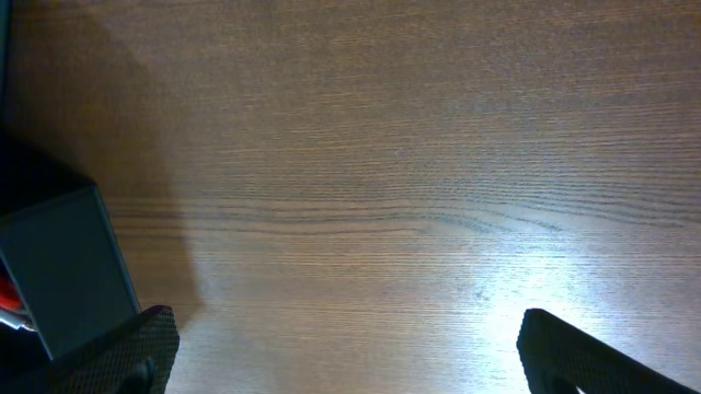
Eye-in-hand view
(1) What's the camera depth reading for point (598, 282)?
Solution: ~26.5 cm.
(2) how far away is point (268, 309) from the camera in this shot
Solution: ~31.2 cm.
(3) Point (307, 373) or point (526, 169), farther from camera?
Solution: Point (307, 373).
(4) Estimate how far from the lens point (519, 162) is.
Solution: ~24.2 cm.
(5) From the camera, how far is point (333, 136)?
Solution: ~25.2 cm.
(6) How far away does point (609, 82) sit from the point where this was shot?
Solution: ~21.9 cm.
